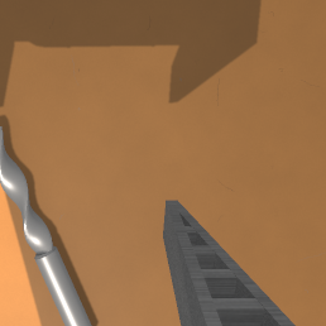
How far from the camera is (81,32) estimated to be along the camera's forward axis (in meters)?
0.176

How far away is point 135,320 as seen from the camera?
0.199m

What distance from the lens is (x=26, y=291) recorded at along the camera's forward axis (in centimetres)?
18.5

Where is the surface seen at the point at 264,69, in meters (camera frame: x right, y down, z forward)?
(0.053, -0.050, 0.199)

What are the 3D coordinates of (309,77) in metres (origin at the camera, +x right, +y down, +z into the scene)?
(0.078, -0.046, 0.204)

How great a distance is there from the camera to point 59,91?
177 mm

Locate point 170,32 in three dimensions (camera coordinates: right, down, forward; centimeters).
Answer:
(0.3, -6.8, 18.5)

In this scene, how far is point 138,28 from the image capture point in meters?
0.182

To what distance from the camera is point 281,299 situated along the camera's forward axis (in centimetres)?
21.5

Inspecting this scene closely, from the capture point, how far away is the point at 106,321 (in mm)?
196

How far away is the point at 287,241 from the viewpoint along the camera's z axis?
0.697 feet

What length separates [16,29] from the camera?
169 millimetres
